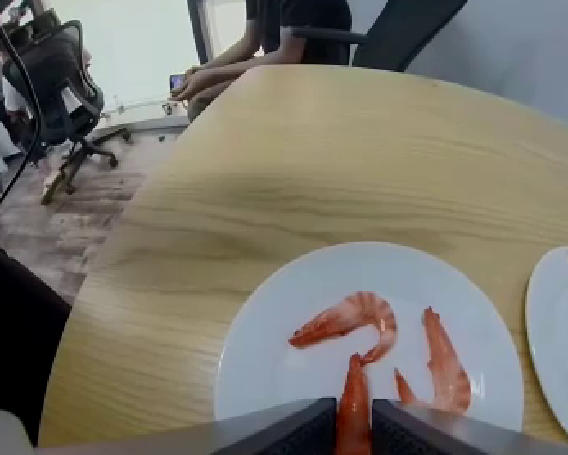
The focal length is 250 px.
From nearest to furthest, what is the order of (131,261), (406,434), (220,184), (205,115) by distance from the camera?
(406,434) → (131,261) → (220,184) → (205,115)

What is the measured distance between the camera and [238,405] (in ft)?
0.33

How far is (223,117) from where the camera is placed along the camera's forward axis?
1.002ft

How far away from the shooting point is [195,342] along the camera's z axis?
0.438 ft

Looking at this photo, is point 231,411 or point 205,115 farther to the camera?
point 205,115

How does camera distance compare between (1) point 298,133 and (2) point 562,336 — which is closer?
(2) point 562,336

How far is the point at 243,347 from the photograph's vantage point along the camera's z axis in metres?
0.12

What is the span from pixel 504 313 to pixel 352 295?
0.328 feet

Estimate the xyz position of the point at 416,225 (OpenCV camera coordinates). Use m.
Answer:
(0.092, -0.005, 0.160)

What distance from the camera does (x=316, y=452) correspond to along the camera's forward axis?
0.229 ft

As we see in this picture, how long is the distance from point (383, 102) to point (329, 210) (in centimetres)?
20.1

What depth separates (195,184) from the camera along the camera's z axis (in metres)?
0.23

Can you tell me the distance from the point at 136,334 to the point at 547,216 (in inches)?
13.38

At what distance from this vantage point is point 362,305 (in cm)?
12.2

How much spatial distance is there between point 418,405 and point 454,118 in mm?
318

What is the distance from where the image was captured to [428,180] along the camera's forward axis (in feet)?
0.62

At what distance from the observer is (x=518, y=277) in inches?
4.64

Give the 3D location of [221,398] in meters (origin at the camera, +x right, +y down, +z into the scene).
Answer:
(-0.034, 0.078, 0.102)

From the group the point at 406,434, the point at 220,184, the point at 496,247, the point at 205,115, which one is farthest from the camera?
the point at 205,115

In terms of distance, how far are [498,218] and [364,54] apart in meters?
1.30

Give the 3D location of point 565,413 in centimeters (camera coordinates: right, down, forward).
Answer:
(14.8, 9.5, 5.1)

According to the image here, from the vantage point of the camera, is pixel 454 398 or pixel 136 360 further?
pixel 136 360

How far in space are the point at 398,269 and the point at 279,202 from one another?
102 millimetres
